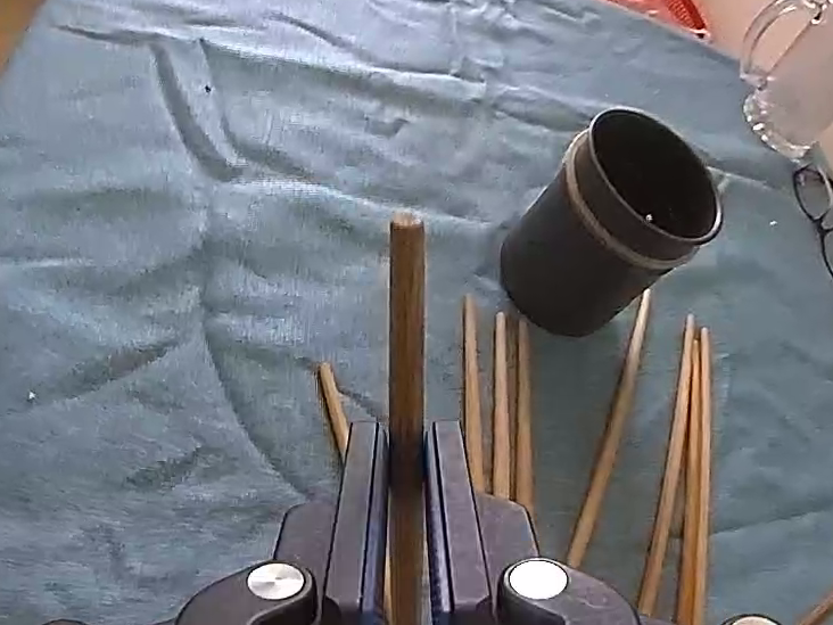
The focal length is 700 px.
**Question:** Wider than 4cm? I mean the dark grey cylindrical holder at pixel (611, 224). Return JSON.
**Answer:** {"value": true}

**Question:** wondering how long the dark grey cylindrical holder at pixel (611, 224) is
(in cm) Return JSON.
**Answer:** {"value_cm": 12.5}

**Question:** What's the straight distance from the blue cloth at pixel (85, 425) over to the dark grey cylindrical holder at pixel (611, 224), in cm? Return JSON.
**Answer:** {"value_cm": 24.2}

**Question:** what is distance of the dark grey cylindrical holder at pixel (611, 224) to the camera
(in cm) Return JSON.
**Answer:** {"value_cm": 30.5}

